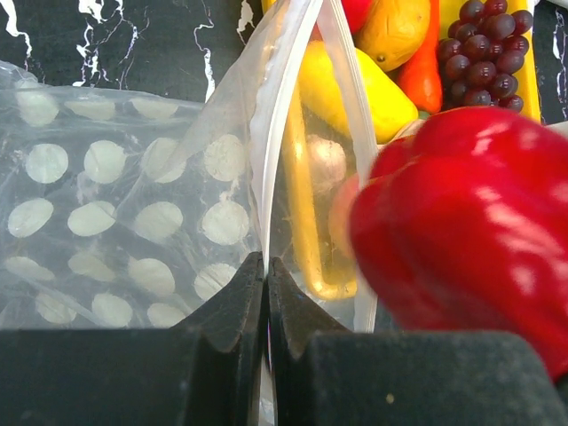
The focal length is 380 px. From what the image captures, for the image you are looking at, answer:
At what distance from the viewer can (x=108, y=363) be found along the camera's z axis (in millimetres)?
31

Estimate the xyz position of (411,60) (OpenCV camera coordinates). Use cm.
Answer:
(11.4, -13.6, 34.7)

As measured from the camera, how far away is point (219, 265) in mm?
290

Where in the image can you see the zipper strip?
(279, 133)

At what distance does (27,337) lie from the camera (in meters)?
0.032

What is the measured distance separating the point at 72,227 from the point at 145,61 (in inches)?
5.58

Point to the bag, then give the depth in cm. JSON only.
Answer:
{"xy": [87, 204], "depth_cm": 28.1}

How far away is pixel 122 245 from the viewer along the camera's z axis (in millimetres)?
284

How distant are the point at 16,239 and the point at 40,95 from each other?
0.106 metres

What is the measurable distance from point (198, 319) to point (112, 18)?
0.974 feet

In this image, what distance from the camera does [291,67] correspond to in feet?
0.417

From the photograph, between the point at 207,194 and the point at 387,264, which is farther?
the point at 207,194

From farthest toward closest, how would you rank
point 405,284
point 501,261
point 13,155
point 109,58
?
point 109,58
point 13,155
point 405,284
point 501,261

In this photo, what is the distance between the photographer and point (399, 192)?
10.1 centimetres

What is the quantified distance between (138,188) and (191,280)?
8.1 cm

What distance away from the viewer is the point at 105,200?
0.285 m

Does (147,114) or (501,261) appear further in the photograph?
(147,114)

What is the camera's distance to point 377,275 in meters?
0.118

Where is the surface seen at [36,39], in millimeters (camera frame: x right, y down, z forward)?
(-183, -129, 276)
